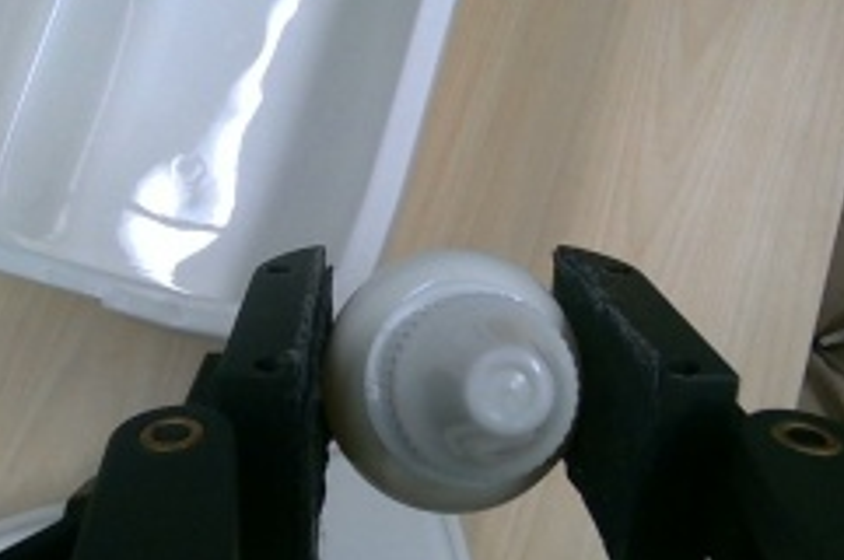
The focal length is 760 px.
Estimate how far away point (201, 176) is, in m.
0.298
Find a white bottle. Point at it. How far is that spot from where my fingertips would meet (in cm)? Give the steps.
Where the fingertips would meet: at (439, 310), depth: about 11.4 cm
White bottle: at (450, 376), depth: about 8.1 cm
Forward = object depth - fingertip depth = 8.1 - 11.4 = -3.3 cm
Right of the fingertips: about -0.2 cm
Down from the fingertips: about 0.5 cm
Straight-line distance = sqrt(forward^2 + right^2 + down^2) = sqrt((-3.3)^2 + (-0.2)^2 + 0.5^2) = 3.3 cm
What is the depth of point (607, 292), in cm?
9.0
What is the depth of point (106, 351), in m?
0.286
